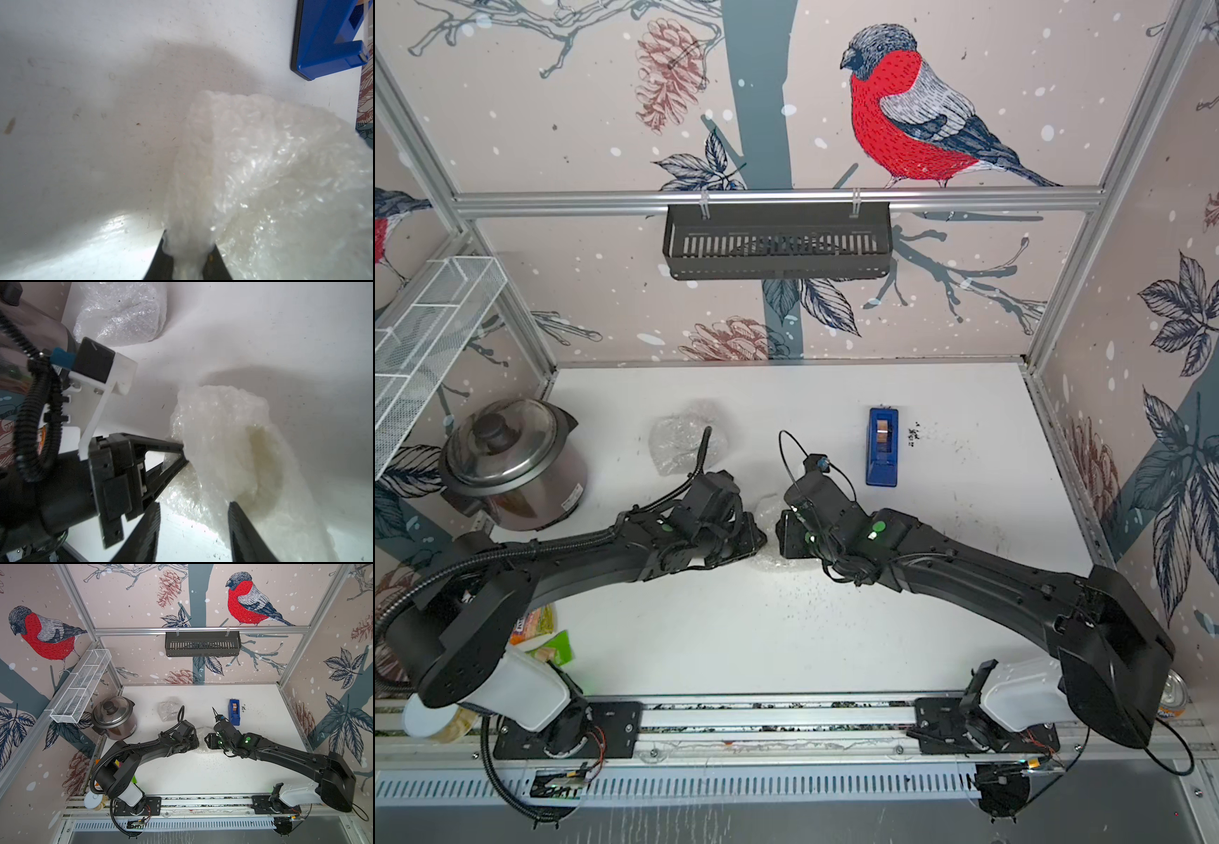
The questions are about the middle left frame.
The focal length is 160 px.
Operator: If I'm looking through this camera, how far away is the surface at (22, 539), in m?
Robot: 0.11 metres
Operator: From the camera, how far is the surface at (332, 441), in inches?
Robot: 6 inches
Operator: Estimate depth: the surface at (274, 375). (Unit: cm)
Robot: 20 centimetres
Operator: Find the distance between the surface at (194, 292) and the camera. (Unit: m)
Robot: 0.28 metres
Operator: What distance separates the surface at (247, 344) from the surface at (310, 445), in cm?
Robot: 15 centimetres
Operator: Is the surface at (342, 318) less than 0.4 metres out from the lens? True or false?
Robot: true
